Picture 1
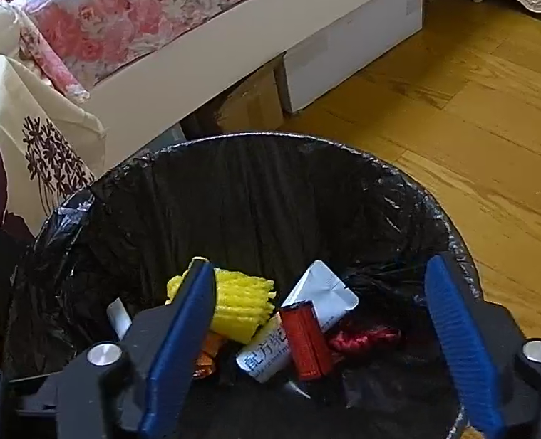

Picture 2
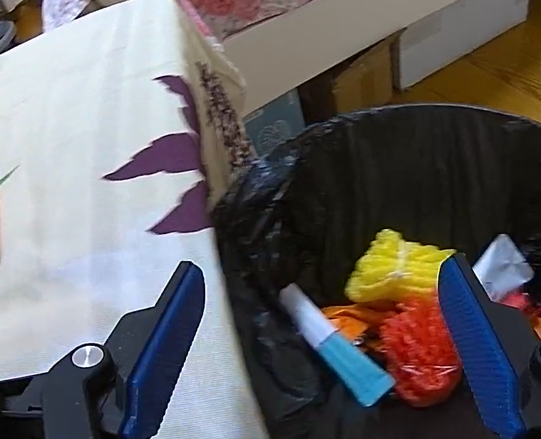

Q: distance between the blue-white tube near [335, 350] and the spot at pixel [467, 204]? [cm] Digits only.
14
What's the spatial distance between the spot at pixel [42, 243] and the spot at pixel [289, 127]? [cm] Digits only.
80
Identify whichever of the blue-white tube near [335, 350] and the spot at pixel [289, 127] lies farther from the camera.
spot at pixel [289, 127]
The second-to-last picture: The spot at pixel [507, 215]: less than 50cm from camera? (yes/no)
No.
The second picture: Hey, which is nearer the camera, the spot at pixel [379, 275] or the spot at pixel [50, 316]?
spot at pixel [50, 316]
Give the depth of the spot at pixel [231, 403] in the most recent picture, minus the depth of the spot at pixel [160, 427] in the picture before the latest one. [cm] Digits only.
7
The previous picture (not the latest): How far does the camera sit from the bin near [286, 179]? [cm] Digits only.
30
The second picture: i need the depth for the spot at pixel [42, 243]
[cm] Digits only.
19
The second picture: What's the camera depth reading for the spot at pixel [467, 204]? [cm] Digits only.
29
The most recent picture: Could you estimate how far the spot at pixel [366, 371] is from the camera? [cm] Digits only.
25
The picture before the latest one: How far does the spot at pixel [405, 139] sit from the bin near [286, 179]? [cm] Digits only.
84
